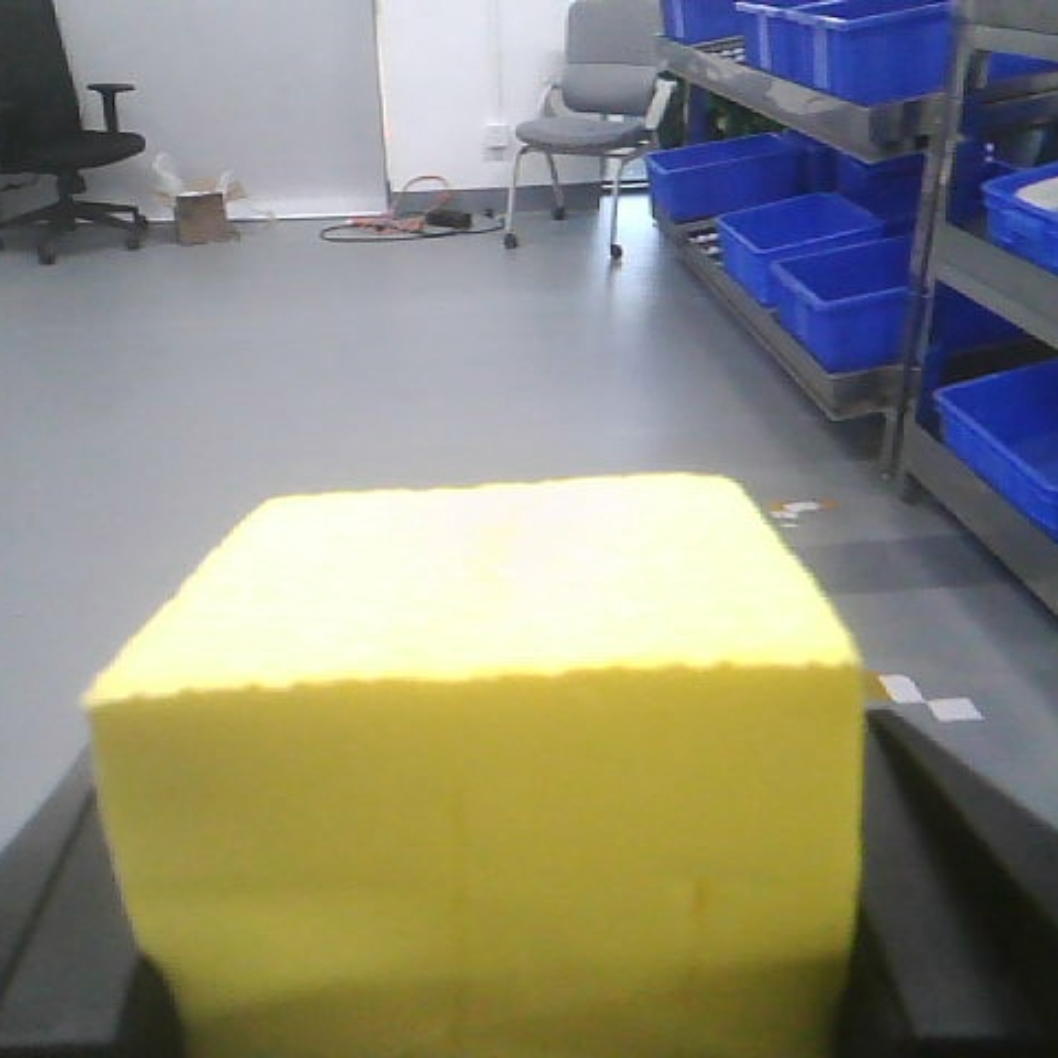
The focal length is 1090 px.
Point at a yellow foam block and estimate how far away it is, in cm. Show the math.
Pixel: (488, 750)
Endpoints: (93, 765), (862, 765)
Span in the image = 862 - 93 = 769 px
Physical span: about 5.4 cm
Distance = focal length * physical span / span in the image = 1090 * 5.4 / 769 = 7.7 cm
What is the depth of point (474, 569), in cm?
8.9
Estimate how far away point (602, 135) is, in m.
3.980
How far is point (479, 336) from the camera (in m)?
3.262
